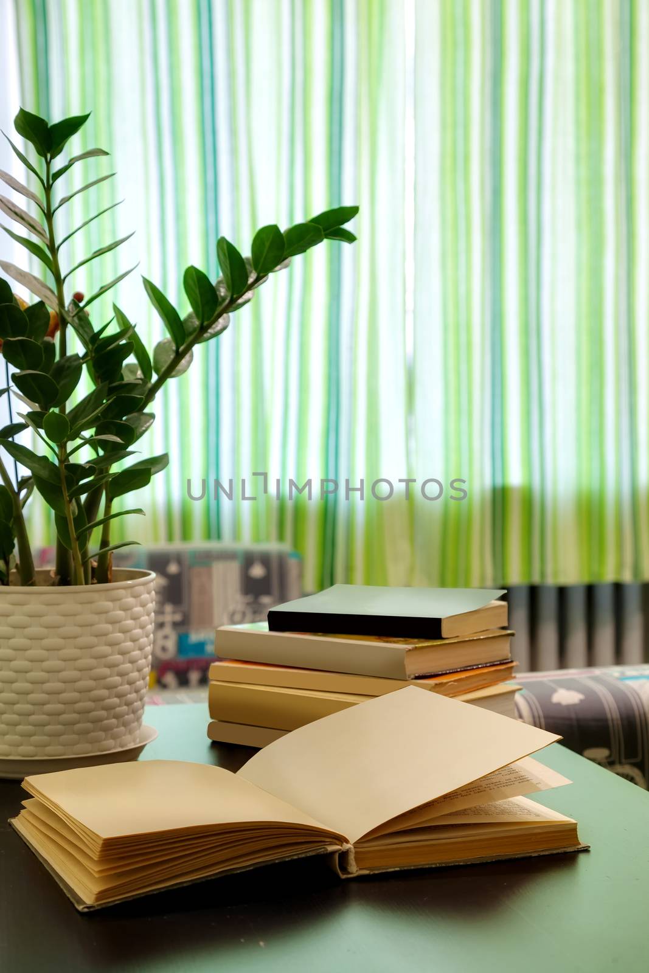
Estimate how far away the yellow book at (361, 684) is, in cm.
74.4
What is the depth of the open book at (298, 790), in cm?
52.9
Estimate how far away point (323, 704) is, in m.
0.759
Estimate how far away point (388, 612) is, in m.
0.764
